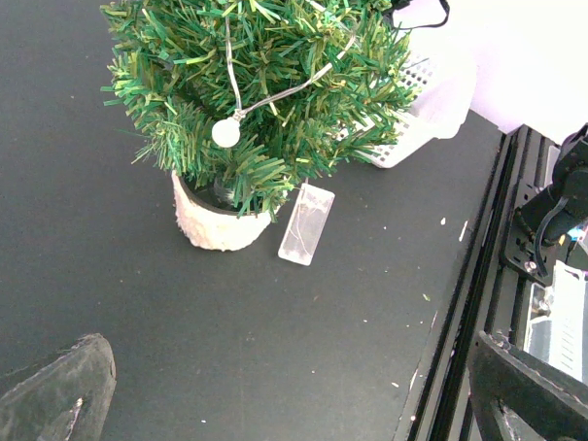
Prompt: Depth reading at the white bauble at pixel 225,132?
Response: 21.2 cm.

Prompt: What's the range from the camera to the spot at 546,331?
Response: 43.7 cm.

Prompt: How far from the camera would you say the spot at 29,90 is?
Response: 41.6 cm.

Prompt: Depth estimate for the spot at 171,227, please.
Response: 36.8 cm.

